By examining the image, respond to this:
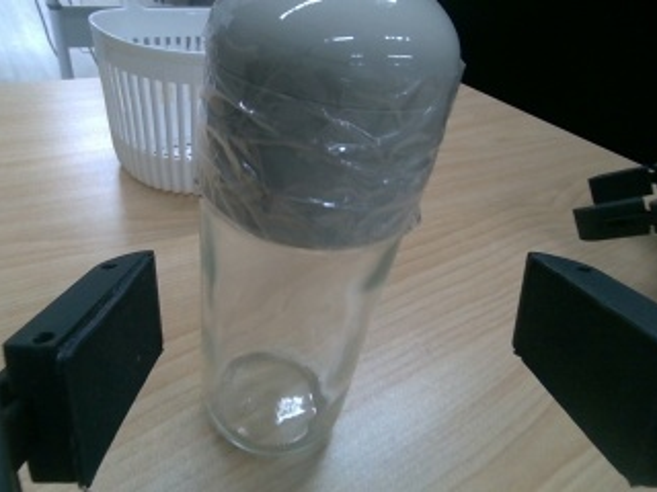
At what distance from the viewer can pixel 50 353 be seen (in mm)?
60

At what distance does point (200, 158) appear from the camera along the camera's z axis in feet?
0.359

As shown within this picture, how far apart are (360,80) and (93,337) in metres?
0.066

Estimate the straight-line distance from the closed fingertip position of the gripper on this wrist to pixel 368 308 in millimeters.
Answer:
25

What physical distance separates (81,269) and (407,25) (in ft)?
0.732

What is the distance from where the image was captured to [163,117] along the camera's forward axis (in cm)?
26.9

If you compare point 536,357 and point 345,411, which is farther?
point 345,411

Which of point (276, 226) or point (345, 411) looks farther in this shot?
point (345, 411)

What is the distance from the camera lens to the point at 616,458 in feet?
0.250

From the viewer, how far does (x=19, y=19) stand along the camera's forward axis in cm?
244.6

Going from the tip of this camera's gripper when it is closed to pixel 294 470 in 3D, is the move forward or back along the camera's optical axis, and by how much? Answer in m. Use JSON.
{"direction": "forward", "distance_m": 0.060}

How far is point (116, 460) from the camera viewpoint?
16.5 centimetres

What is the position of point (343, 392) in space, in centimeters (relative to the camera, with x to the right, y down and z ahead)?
(0.5, 5.3, 16.3)

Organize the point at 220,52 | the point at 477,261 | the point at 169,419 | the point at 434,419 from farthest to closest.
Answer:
the point at 477,261, the point at 434,419, the point at 169,419, the point at 220,52

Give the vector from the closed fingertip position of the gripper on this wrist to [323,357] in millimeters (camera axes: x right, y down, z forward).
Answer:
(-4, 26, 22)

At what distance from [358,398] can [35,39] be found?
2793 millimetres

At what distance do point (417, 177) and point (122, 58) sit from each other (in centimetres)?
22.2

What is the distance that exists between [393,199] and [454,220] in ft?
0.827

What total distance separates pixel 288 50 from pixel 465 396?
0.185 meters

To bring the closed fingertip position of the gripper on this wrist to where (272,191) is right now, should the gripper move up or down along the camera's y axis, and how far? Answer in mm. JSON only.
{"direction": "up", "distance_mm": 20}

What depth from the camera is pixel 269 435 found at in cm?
16.0

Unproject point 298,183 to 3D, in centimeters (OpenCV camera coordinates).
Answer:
(-0.6, -1.3, 9.6)

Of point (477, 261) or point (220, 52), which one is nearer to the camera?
point (220, 52)

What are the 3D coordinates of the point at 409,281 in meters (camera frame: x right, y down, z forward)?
(0.049, 0.022, 0.278)

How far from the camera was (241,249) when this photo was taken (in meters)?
0.113

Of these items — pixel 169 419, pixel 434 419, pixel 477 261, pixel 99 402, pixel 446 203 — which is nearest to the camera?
pixel 99 402

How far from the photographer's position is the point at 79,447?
2.54 inches
